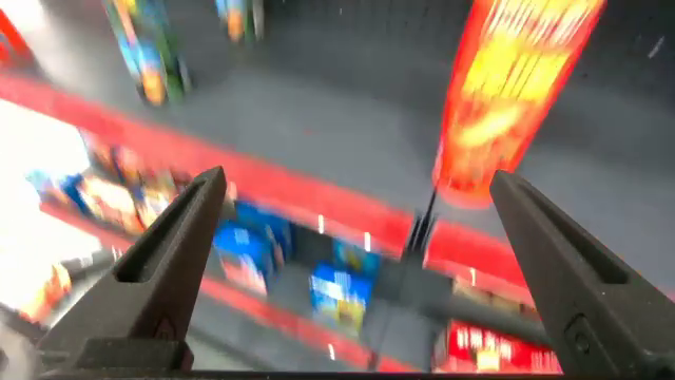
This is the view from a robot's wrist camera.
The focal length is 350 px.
what is distance of the surface at (324, 192) to the camera
A) 23.0 centimetres B) 50.1 centimetres C) 34.0 centimetres D) 73.9 centimetres
C) 34.0 centimetres
Work out whether the surface at (79, 328) or the surface at (173, 150) is the more distant one.
A) the surface at (173, 150) B) the surface at (79, 328)
A) the surface at (173, 150)
How much distance lies between the surface at (427, 216) and the surface at (324, 192), point to point?
A) 10.2 centimetres B) 5.2 centimetres
A) 10.2 centimetres
Which is nearer in depth, the surface at (361, 327) or the surface at (70, 63)?
A) the surface at (70, 63) B) the surface at (361, 327)
A) the surface at (70, 63)
How far away does the surface at (93, 65) sit from the point where this was shot?
A) 29.4 centimetres B) 45.0 centimetres C) 68.7 centimetres
B) 45.0 centimetres
From this vantage point, how far off is the surface at (427, 216)?
A) 21.9 centimetres B) 32.5 centimetres C) 14.8 centimetres
B) 32.5 centimetres
The surface at (70, 63) is how far from the surface at (93, 65)?
A) 3.3 centimetres B) 6.4 centimetres
A) 3.3 centimetres
